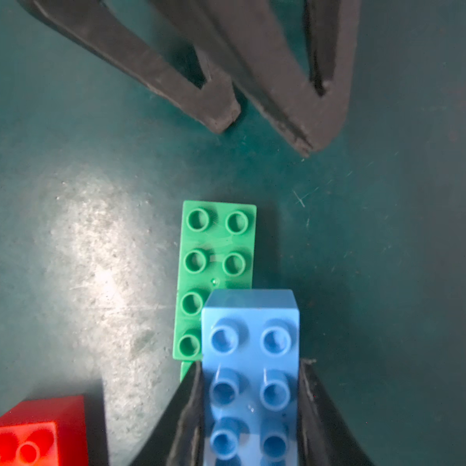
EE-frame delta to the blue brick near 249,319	0 inches left, then 1 inch up, then 0 inches back
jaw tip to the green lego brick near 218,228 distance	2 inches
